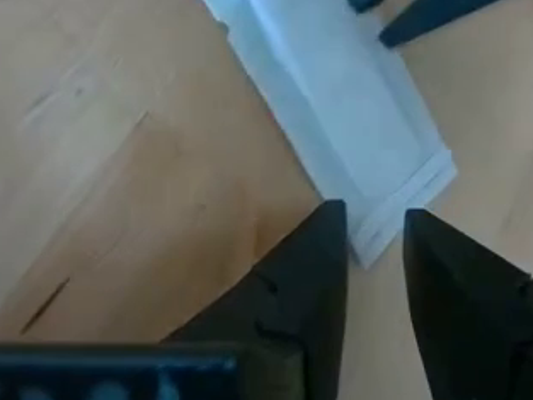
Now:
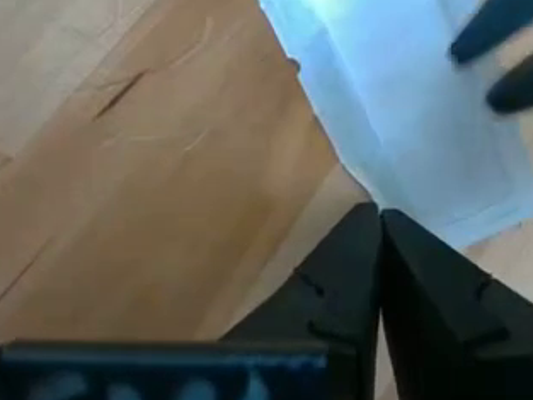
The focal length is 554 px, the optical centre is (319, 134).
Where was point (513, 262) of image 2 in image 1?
hidden
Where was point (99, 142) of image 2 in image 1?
hidden
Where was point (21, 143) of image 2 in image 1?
out of view
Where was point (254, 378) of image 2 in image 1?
on the gripper
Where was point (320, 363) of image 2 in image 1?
on the gripper
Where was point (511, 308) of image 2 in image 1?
on the gripper
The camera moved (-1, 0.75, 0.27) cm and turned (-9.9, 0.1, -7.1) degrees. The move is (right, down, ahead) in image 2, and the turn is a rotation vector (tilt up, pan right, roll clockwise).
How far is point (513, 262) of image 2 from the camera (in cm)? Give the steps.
Same point in image 1: hidden, so can't triangulate
Depth ≈ 12.5 cm
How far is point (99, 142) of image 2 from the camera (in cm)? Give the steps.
Same point in image 1: hidden, so can't triangulate
Depth ≈ 7.7 cm
